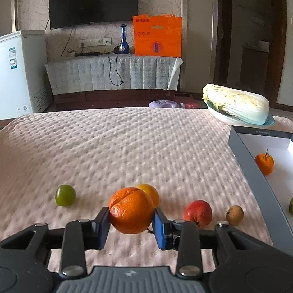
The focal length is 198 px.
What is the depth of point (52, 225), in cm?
22.7
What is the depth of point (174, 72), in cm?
157.2
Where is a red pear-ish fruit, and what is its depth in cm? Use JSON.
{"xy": [198, 213], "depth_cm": 20.8}
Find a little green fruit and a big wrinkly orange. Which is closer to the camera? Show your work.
Little green fruit: at (65, 195), depth ≈ 24.7 cm
Big wrinkly orange: at (131, 210), depth ≈ 14.2 cm
Depths: 14.2 < 24.7
Answer: big wrinkly orange
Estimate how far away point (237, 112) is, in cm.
45.8
